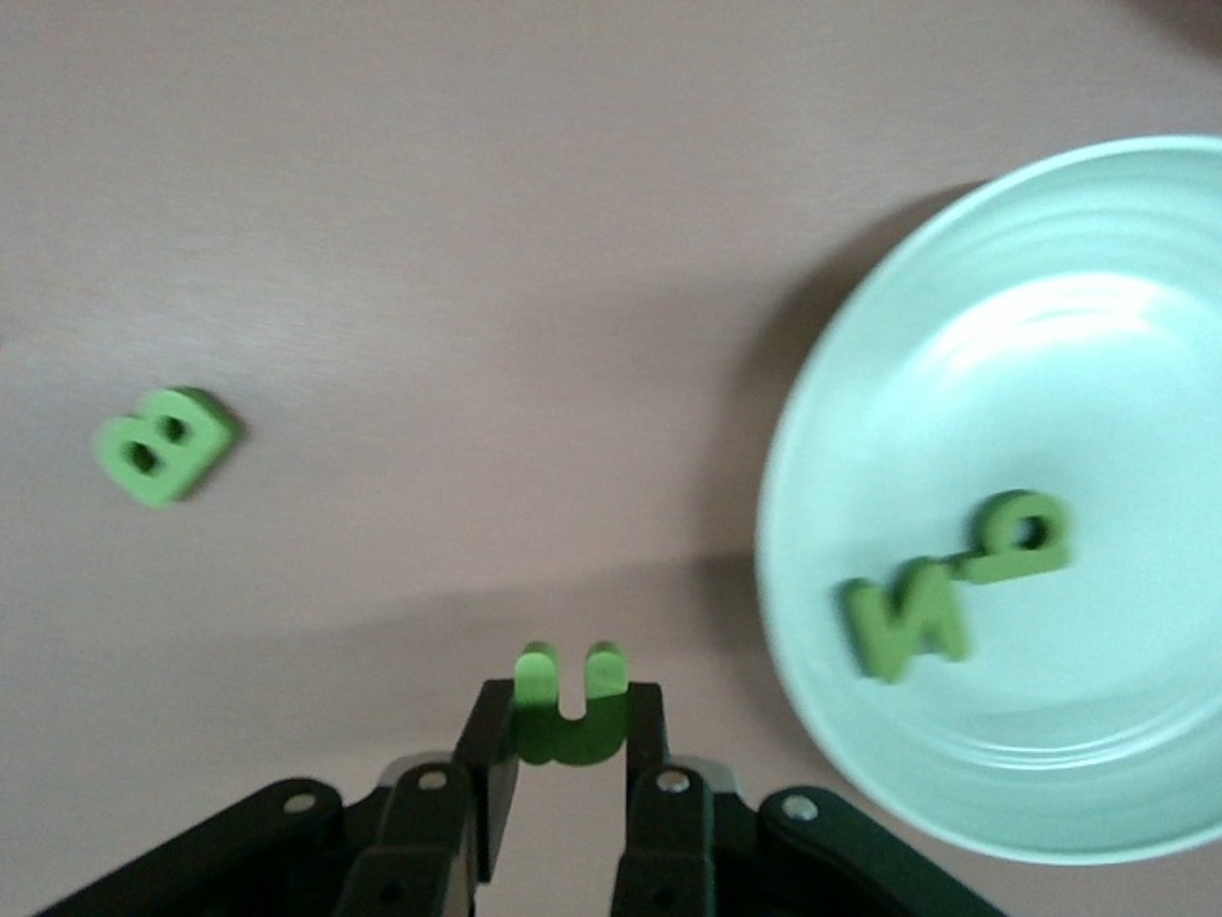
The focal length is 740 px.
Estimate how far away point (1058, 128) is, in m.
0.203
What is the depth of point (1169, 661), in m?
0.228
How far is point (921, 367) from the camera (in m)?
0.207
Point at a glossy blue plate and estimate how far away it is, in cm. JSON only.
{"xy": [1033, 344], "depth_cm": 20.8}
